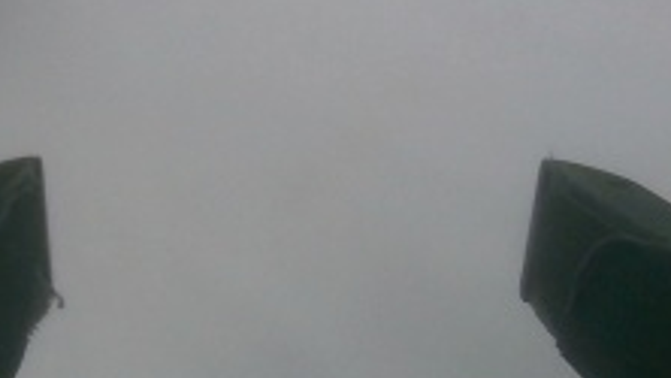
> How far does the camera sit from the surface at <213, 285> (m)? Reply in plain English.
It's roughly 0.212 meters from the lens.
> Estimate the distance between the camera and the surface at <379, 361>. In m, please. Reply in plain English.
Depth: 0.198 meters.
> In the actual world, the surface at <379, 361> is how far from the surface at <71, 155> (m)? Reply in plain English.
Just about 0.144 meters.
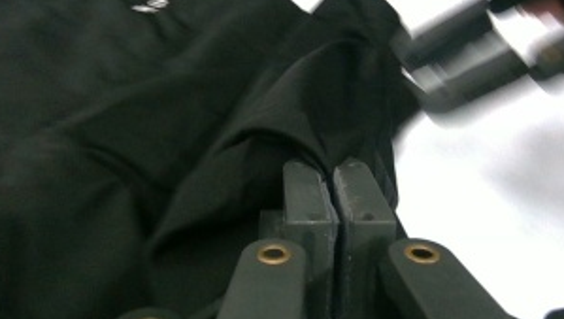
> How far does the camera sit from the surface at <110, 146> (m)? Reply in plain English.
It's roughly 0.172 meters from the lens.
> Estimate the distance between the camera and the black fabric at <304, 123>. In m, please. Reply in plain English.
Depth: 0.124 meters.
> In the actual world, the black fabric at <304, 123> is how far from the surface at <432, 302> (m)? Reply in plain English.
Just about 0.075 meters.
